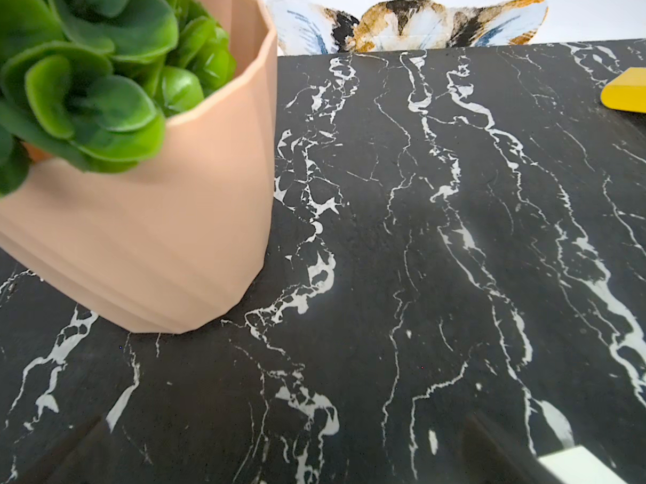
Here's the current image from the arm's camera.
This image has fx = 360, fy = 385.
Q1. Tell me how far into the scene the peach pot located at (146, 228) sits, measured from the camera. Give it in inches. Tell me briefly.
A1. 4.3 inches, roughly.

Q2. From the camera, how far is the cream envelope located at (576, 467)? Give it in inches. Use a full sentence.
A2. The camera is 6.1 inches from the cream envelope located at (576, 467).

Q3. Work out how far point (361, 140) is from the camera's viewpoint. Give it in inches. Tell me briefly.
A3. Depth: 11.1 inches.

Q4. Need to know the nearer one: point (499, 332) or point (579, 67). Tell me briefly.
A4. Looks like point (499, 332).

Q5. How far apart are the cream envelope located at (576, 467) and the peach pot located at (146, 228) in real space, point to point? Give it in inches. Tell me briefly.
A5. Close to 7.2 inches.

